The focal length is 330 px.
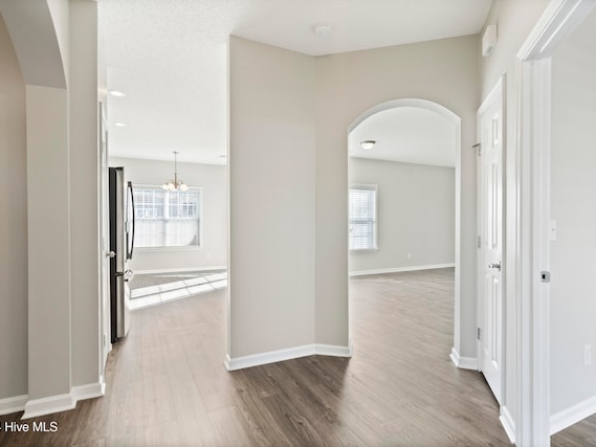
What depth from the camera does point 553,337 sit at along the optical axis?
1937 mm

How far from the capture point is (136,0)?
7.64ft

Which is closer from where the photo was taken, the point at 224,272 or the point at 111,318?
the point at 111,318

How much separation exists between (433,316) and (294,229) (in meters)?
2.53

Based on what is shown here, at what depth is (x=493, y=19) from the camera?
235 centimetres

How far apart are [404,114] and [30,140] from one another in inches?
168

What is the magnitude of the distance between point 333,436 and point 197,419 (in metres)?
0.85

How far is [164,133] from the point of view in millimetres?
5926

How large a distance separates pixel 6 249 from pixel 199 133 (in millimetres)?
4121

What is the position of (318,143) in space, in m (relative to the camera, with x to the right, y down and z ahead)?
(0.20, -0.75, 3.13)

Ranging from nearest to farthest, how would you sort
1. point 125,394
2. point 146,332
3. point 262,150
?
point 125,394 → point 262,150 → point 146,332

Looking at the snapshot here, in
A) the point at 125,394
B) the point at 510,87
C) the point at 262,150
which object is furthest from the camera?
the point at 262,150

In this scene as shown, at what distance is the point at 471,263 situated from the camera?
2763 mm

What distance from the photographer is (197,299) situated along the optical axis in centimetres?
531

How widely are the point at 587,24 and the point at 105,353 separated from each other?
4.08m

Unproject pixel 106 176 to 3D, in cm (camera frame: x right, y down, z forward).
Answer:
(-174, -43, 303)

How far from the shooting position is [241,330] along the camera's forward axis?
2852 mm

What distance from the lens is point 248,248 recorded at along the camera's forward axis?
290 cm

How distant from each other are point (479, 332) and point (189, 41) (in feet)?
11.3

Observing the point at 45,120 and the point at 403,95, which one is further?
the point at 403,95

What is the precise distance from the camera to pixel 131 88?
390cm

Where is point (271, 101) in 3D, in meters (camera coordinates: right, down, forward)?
(-0.23, -1.09, 2.96)

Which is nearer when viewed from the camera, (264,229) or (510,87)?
(510,87)
